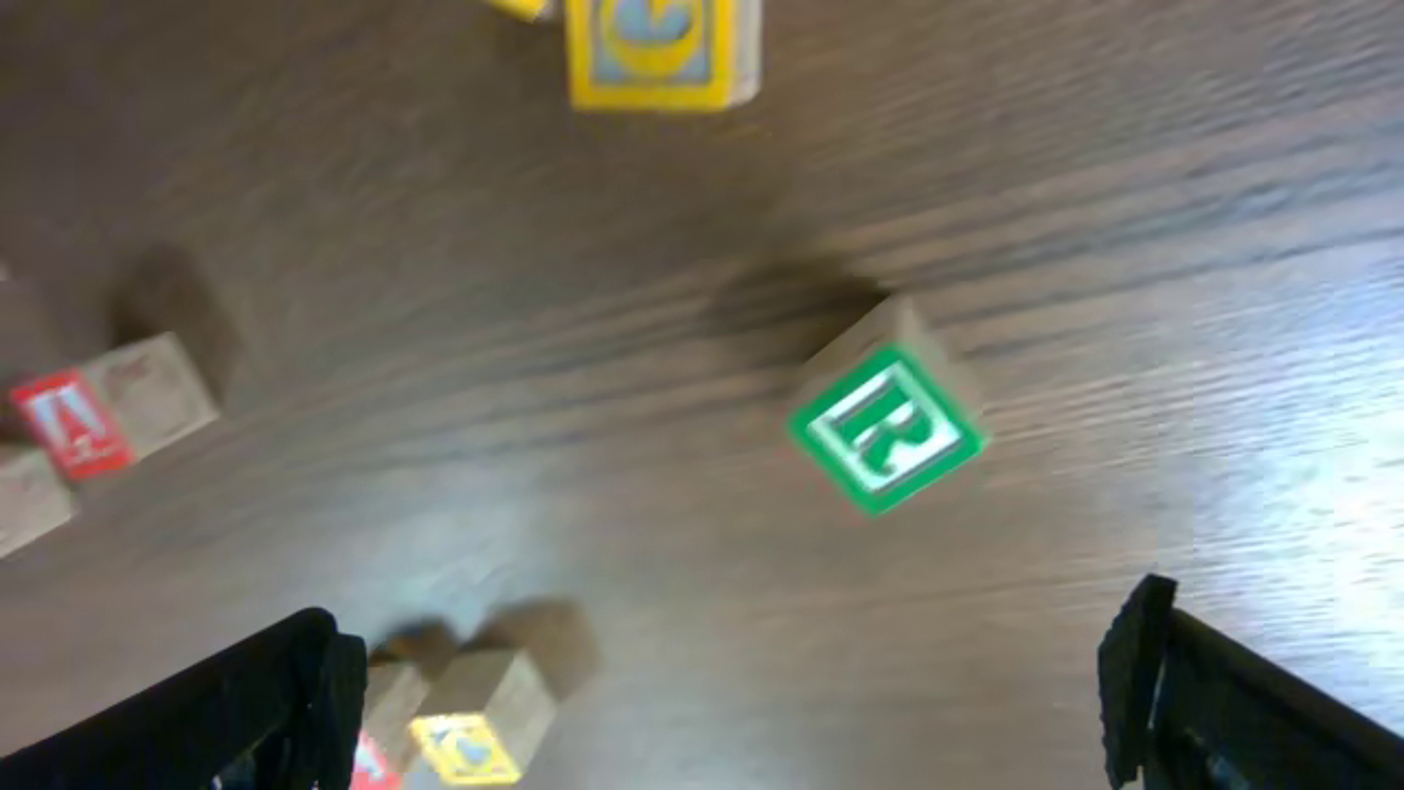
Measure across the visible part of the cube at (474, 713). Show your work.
Actual size ≈ 3.9 cm
Edges: (433, 689), (536, 748)
Size in the image = √((536 − 433)² + (748 − 689)²) = 119 px
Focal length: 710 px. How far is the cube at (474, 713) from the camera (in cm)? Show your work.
Depth = focal length × actual size / size in the image = 710 × 3.9 / 119 = 23.3 cm
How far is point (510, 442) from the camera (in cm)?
20.8
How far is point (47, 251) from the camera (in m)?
0.219
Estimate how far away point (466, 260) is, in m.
0.187
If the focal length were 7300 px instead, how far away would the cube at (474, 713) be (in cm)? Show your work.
Depth = focal length × actual size / size in the image = 7300 × 3.9 / 119 = 239.2 cm
